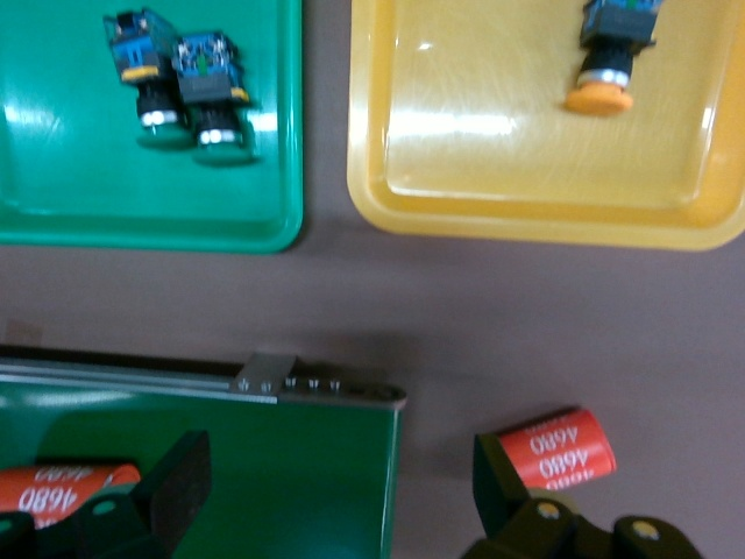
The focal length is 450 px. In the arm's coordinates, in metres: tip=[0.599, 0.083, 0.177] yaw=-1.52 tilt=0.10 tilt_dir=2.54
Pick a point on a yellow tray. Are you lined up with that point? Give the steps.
Yellow tray: pixel (467, 148)
Going straight down, the gripper lands at: (372, 314)
Offset right in the picture ≈ 0.068 m
Offset up in the picture ≈ 0.119 m
Picture right, in the arm's axes = (cos(yaw), sin(yaw)) = (cos(-1.52), sin(-1.52)) = (0.051, -0.999)
Picture up, in the arm's axes = (-sin(yaw), cos(yaw)) = (0.999, 0.051)
Move = offset right × picture right + offset up × picture up = 0.068 × (0.051, -0.999) + 0.119 × (0.999, 0.051) = (0.122, -0.062) m
Target = tip + move = (0.599, 0.083) + (0.122, -0.062) = (0.721, 0.021) m
Length of the move = √(0.122² + (-0.062)²) = 0.137 m
Lined up (within 0.02 m)? 0.137 ≥ 0.02, so no
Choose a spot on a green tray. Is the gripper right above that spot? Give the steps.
Green tray: pixel (82, 185)
Going straight down, the gripper lands at: (372, 314)
Offset right in the picture ≈ -0.213 m
Offset up in the picture ≈ 0.099 m
Picture right, in the arm's axes = (cos(yaw), sin(yaw)) = (cos(-1.52), sin(-1.52)) = (0.051, -0.999)
Picture up, in the arm's axes = (-sin(yaw), cos(yaw)) = (0.999, 0.051)
Move = offset right × picture right + offset up × picture up = -0.213 × (0.051, -0.999) + 0.099 × (0.999, 0.051) = (0.088, 0.218) m
Target = tip + move = (0.599, 0.083) + (0.088, 0.218) = (0.687, 0.301) m
Length of the move = √(0.088² + 0.218²) = 0.235 m
Lined up (within 0.02 m)? 0.235 ≥ 0.02, so no
